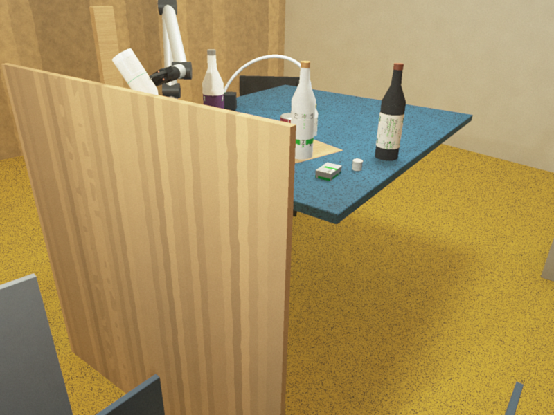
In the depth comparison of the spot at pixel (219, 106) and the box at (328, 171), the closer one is the box at (328, 171).
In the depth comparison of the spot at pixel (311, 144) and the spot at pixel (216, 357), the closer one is the spot at pixel (216, 357).
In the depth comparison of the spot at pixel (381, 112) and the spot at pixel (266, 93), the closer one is the spot at pixel (381, 112).
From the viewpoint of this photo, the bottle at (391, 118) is five feet away.
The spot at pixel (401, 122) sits five feet from the camera.
